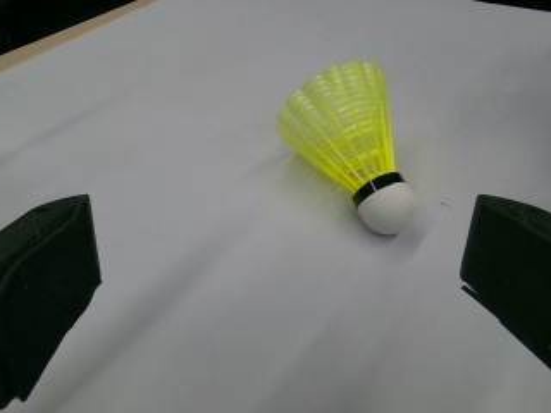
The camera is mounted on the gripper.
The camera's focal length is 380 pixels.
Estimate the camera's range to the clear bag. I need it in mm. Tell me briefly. I can't answer that: there isn't a clear bag in the photo.
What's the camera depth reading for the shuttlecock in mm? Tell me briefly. The shuttlecock appears at a camera distance of 184 millimetres.
